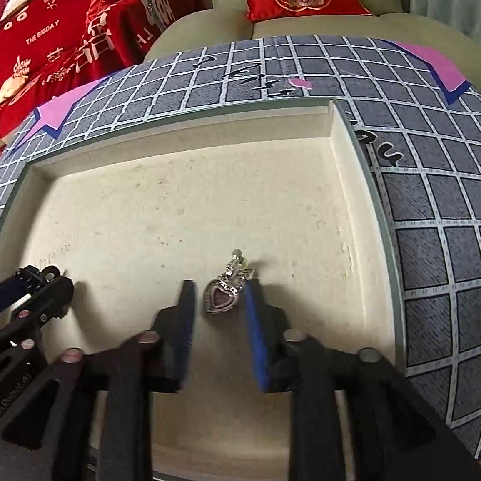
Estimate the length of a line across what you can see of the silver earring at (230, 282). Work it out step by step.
True size: about 3.5 cm
Opposite edges: (207, 312), (247, 261)
Size in the image = sqrt((247 - 207)^2 + (312 - 261)^2) = 65 px
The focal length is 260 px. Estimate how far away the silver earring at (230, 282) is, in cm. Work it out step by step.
Depth = focal length * true size / size in the image = 260 * 3.5 / 65 = 14.0 cm
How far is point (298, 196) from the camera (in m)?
0.15
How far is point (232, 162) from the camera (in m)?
0.18
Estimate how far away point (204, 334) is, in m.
0.13
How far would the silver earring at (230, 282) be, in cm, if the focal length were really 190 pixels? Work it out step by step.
Depth = focal length * true size / size in the image = 190 * 3.5 / 65 = 10.2 cm
